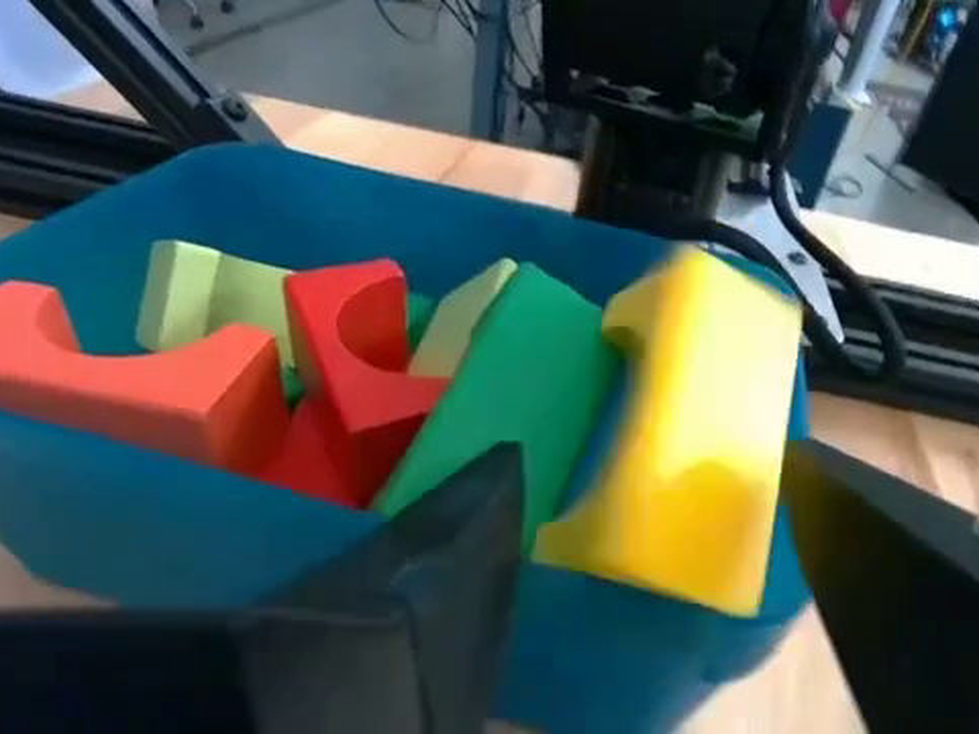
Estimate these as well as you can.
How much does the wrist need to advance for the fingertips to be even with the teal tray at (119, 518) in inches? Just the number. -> 0.3
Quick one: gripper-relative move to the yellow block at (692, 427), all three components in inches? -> right by 0.2, up by 0.4 and back by 0.2
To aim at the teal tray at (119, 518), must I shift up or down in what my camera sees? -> down
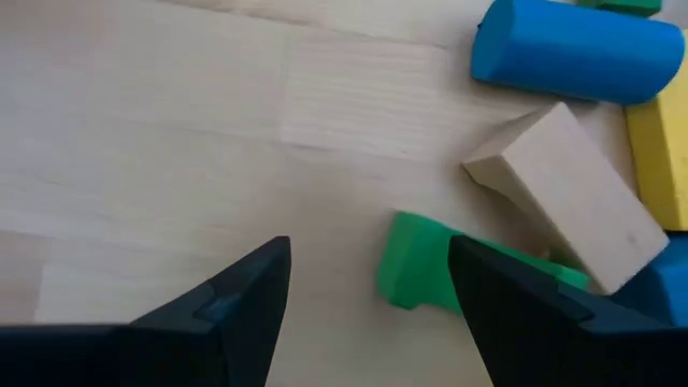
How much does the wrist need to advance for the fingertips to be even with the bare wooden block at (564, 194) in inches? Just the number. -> 0.4
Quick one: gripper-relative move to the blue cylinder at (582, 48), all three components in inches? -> right by 2.8, up by 2.4 and forward by 1.2
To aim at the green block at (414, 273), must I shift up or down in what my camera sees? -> down
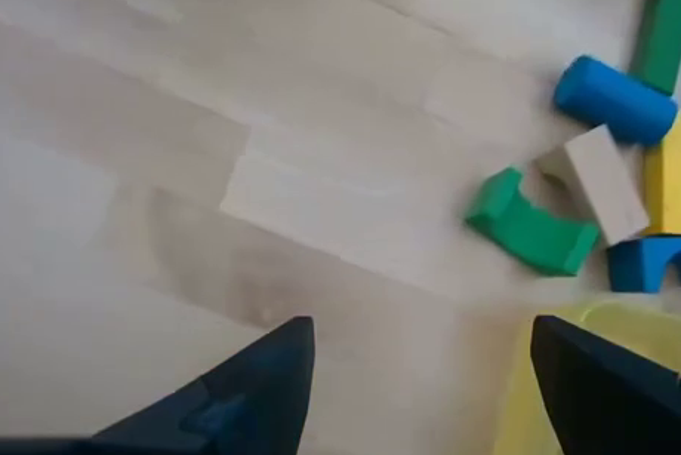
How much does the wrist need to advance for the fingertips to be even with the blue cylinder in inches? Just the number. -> 7.1
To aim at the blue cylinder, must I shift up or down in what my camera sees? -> up
